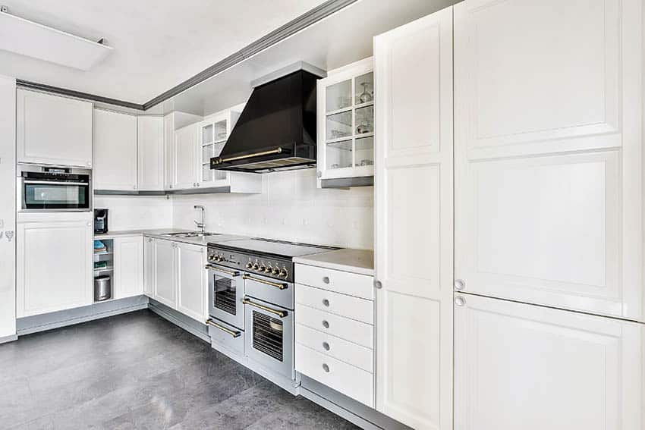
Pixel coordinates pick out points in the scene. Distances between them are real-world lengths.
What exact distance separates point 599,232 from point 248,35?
2.41 meters

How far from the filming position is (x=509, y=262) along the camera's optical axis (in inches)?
54.7

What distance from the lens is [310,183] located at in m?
3.07

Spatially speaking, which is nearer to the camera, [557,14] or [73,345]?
[557,14]

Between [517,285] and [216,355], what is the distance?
8.42 ft

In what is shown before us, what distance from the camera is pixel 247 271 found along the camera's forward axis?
2.70 meters

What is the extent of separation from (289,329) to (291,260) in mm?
488

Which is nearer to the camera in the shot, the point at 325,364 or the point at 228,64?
the point at 325,364

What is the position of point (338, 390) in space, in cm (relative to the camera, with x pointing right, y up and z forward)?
(10, -107, 205)

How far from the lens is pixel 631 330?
1.14 m

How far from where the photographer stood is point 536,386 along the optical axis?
4.36ft

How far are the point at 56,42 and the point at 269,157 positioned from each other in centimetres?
171

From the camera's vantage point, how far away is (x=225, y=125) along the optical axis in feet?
11.4

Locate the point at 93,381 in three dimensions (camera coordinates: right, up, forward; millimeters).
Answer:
(-1724, -1258, 2541)

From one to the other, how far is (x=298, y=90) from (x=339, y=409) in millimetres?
2301

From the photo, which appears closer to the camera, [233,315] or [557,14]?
[557,14]

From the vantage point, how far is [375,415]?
77.2 inches

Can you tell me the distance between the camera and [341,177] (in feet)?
7.77

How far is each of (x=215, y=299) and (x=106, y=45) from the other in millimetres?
2218

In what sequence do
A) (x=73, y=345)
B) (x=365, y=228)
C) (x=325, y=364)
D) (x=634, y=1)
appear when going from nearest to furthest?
(x=634, y=1) < (x=325, y=364) < (x=365, y=228) < (x=73, y=345)

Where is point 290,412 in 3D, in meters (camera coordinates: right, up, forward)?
(-0.21, -1.28, 2.18)

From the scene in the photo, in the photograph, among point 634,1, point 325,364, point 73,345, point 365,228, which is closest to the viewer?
point 634,1

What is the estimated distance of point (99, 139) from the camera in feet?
13.3
